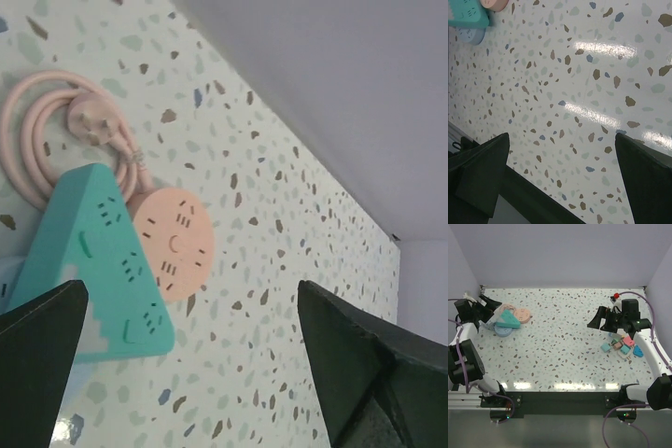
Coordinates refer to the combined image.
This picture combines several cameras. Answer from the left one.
Measure the teal strip near (106, 266) to the pink socket near (175, 243), straight line. Give it in cm. Round it. Digits only.
9
How much distance lies between the plug near (91, 114) and the spot at (208, 394), point to point? Give it in cm. Round it. Digits only.
30
Estimate the distance between the camera and the plug near (91, 114). Give it in cm. Round it. Digits only.
26
How far off is the pink socket near (175, 243) from whoever took this picture? Give it in cm. Round it. Digits only.
31
